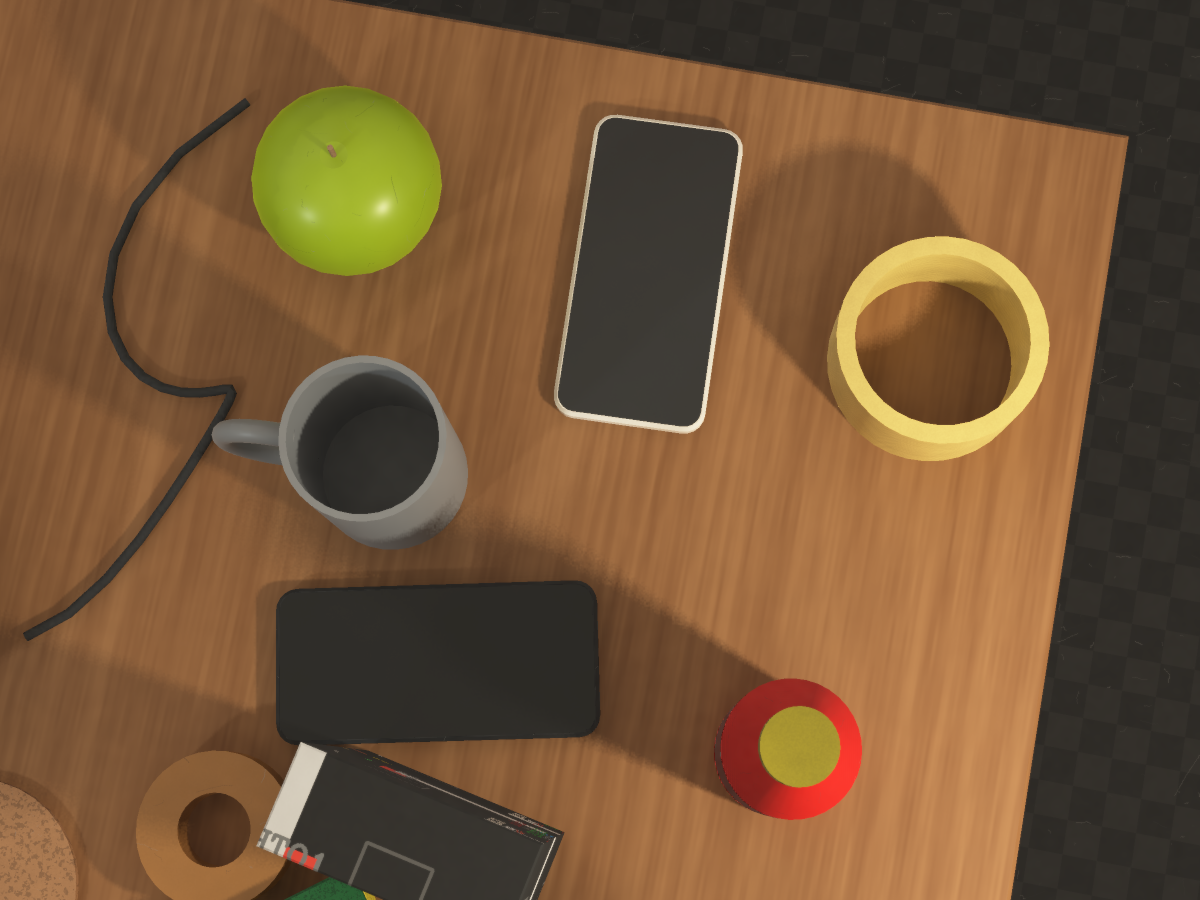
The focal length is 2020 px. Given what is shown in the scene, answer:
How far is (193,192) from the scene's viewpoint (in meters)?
0.946

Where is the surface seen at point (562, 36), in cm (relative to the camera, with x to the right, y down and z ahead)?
(-3.3, -36.3, 177.7)

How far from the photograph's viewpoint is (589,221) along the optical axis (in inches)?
36.62

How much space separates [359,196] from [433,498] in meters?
0.135

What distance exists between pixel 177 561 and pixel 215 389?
8.0 centimetres

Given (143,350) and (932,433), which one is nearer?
(932,433)

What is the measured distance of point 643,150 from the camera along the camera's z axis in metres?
0.935

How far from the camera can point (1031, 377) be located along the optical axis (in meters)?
0.873

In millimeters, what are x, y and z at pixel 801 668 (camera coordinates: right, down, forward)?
(90, 98, 902)

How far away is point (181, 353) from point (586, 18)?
3.044 feet

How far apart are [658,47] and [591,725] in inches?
39.44

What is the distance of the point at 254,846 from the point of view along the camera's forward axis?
2.876 feet

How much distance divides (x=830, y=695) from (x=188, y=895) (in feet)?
0.970

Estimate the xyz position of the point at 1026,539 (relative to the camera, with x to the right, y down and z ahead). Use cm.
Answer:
(19.2, 4.0, 91.0)

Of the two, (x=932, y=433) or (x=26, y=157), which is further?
(x=26, y=157)

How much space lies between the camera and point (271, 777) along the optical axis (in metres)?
0.881

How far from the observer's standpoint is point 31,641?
913 millimetres

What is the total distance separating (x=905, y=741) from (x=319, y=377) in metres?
0.304

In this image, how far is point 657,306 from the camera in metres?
0.923

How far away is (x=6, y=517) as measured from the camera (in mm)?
922
